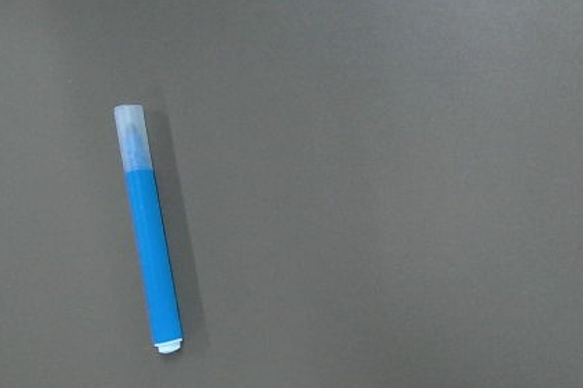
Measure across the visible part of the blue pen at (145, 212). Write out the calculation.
Real span ~ 13.4 cm
Edges: (126, 105), (170, 353)
Apparent span = sqrt((170 - 126)**2 + (353 - 105)**2) = 252 px
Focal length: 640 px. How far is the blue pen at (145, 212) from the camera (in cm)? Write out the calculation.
Distance = focal length * real span / apparent span = 640 * 13.4 / 252 = 34.0 cm
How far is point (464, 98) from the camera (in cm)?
32.5
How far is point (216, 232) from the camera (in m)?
0.344
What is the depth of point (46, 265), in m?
0.357
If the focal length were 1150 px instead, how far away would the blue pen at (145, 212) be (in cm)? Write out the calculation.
Distance = focal length * real span / apparent span = 1150 * 13.4 / 252 = 61.2 cm
